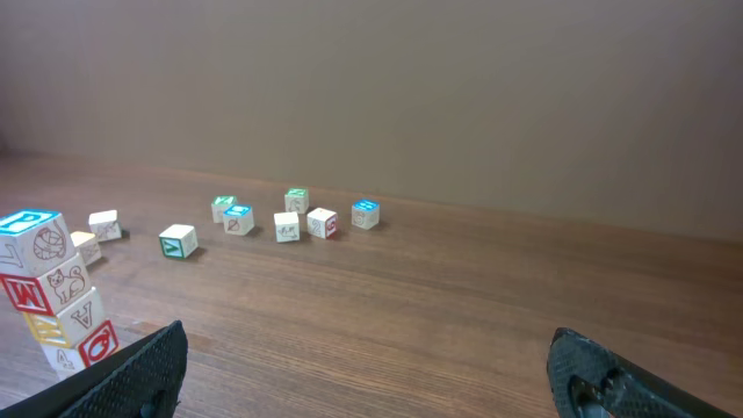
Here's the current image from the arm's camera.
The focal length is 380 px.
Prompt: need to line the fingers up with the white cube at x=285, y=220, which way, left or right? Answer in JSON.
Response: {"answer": "left"}

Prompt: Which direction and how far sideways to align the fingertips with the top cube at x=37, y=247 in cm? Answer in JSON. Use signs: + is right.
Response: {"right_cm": -19.9}

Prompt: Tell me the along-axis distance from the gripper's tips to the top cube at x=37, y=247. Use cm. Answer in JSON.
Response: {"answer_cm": 12.0}

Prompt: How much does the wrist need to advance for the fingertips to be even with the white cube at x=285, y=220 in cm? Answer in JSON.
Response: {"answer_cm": 37.2}

